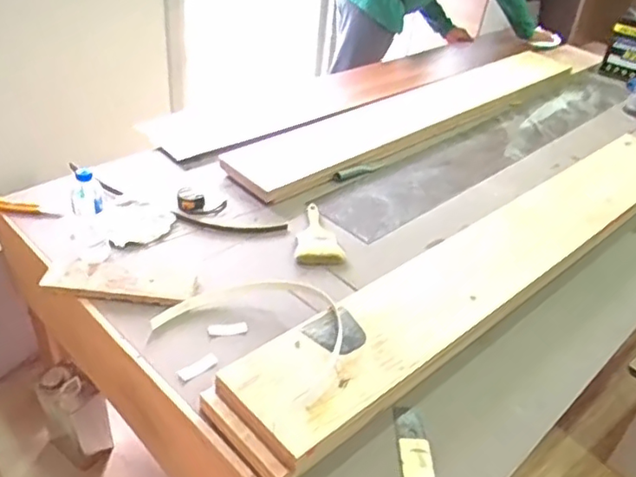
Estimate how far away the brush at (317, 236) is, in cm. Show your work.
Opposite edges: (314, 203), (314, 265)
Physical size across the line of sight ≈ 14.7 cm
Size in pixels = 265 − 203 = 62 px
Focal length ≈ 600 px
Depth = focal length × physical size / size in pixels = 600 × 14.7 / 62 = 142.3 cm
